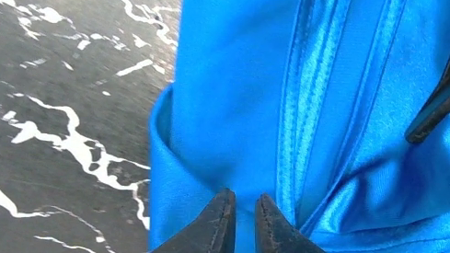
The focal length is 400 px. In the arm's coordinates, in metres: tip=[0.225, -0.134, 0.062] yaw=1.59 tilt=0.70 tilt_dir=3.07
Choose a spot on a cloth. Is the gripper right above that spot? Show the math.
Cloth: pixel (326, 5)
Spot straight below the gripper: (237, 171)
Offset right in the picture ≈ 0.040 m
Offset up in the picture ≈ 0.077 m
Picture right, in the arm's axes = (cos(yaw), sin(yaw)) = (cos(1.59), sin(1.59)) = (-0.019, 1.000)
Picture up, in the arm's axes = (-sin(yaw), cos(yaw)) = (-1.000, -0.019)
Move = offset right * picture right + offset up * picture up = 0.040 * (-0.019, 1.000) + 0.077 * (-1.000, -0.019) = (-0.078, 0.039) m
Goal = tip + move = (0.225, -0.134) + (-0.078, 0.039) = (0.147, -0.095) m
Distance to move = sqrt((-0.078)^2 + 0.039^2) = 0.087 m
Lined up (within 0.02 m)? 0.087 >= 0.02, so no
